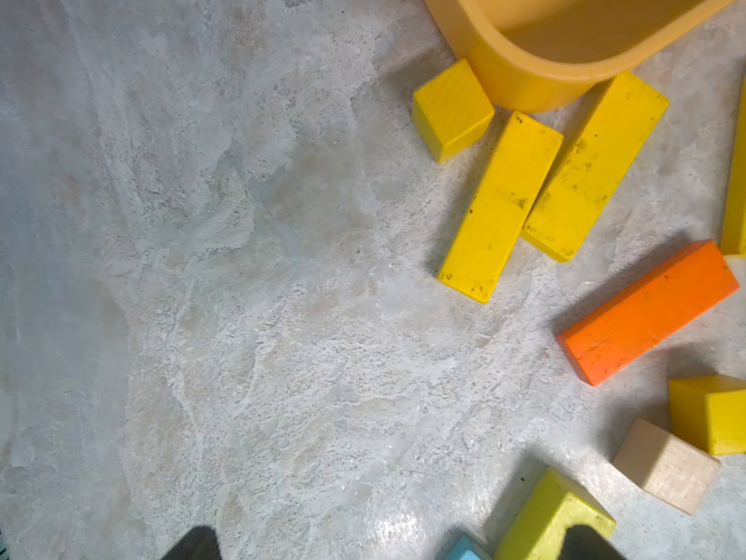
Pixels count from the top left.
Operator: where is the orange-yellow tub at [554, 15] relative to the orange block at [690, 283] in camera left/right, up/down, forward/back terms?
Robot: 7 centimetres left, 13 centimetres up, 1 centimetre forward
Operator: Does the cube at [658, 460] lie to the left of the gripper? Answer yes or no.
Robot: no
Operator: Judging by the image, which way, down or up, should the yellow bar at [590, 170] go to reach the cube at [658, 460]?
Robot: down
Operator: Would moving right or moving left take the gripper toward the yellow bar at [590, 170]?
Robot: right
